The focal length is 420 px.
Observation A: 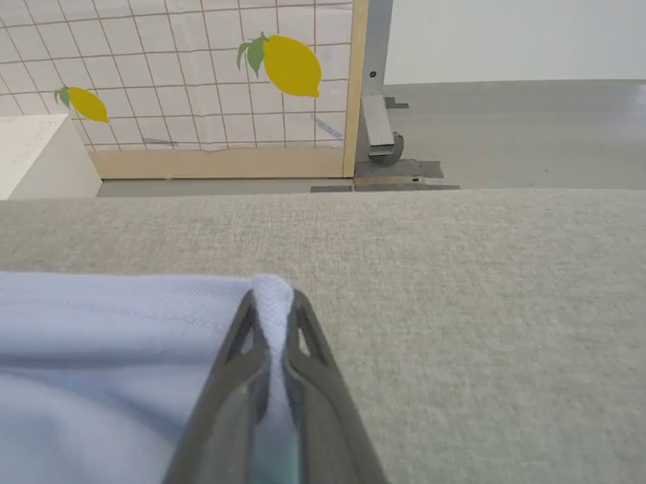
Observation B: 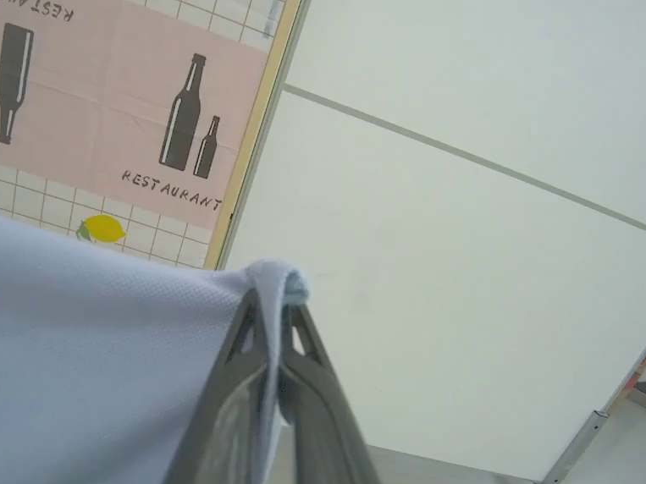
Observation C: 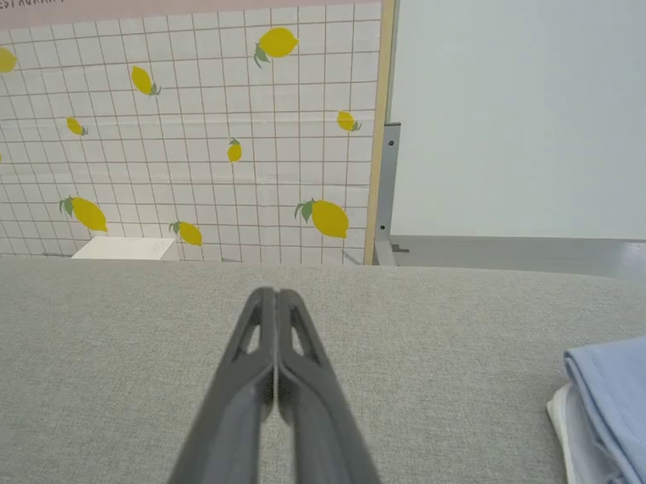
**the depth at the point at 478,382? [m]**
0.303

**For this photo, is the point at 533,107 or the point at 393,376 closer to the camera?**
point at 393,376

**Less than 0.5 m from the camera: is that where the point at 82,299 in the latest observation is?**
Yes.

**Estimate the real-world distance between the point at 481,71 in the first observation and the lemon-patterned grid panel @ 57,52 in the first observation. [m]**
0.716

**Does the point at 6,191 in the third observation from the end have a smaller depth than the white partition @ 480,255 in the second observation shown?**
Yes.

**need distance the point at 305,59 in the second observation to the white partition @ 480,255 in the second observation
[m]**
0.591

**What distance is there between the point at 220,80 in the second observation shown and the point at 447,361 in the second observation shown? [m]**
0.871

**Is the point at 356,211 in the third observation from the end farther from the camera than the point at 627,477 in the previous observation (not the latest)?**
No.

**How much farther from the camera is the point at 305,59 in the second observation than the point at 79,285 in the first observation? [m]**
0.673

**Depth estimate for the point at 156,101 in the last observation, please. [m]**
0.846

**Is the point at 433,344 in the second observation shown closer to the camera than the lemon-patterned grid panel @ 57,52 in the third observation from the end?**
No.

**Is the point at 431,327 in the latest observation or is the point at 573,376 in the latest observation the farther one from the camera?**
point at 431,327 in the latest observation

